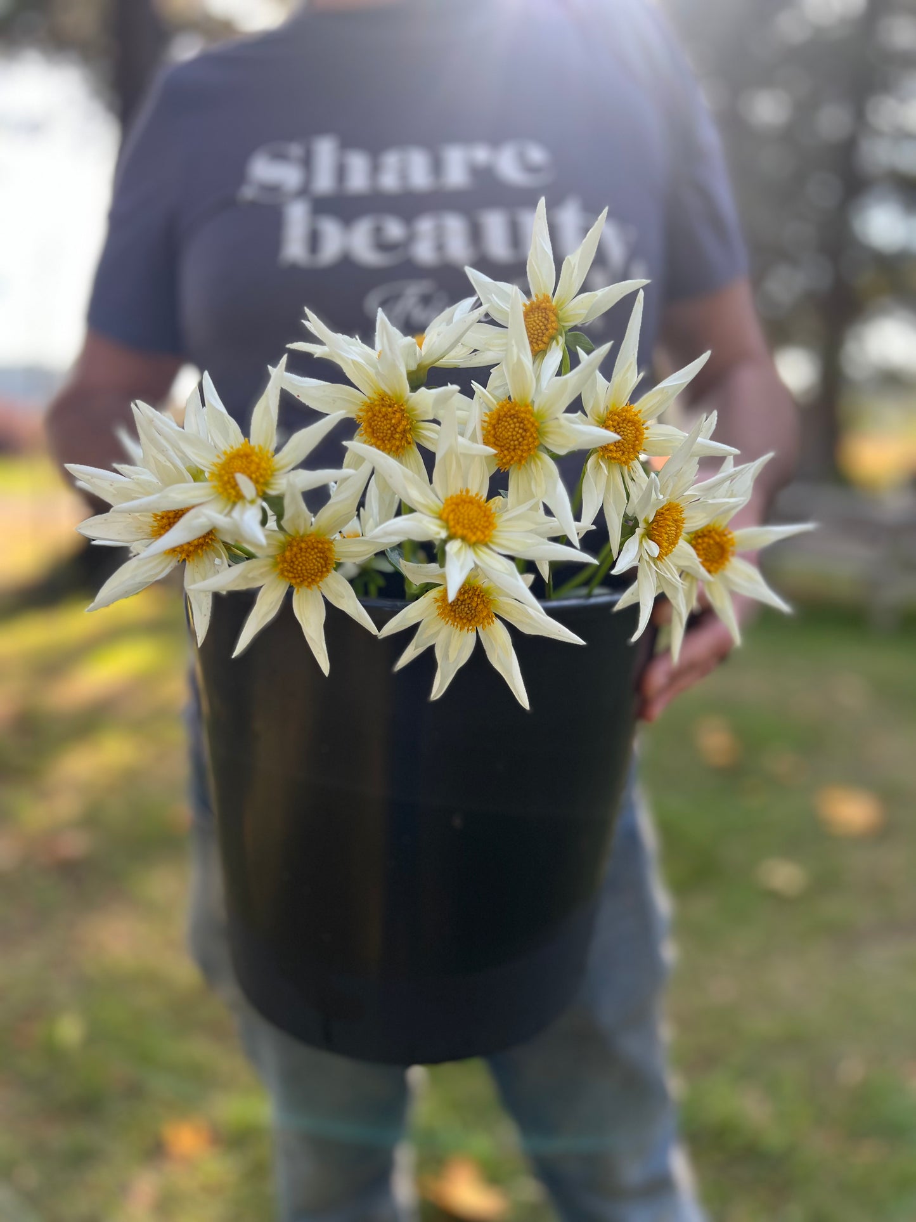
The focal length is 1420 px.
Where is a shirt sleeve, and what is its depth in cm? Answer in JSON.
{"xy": [143, 234], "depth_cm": 124.4}
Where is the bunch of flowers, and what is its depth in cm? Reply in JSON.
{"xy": [441, 482], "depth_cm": 74.2}
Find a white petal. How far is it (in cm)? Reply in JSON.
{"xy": [518, 354], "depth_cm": 74.1}
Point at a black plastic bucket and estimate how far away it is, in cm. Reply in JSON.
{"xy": [413, 827], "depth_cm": 85.1}
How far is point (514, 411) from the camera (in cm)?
75.5
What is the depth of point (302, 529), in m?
0.751
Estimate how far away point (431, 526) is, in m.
0.731
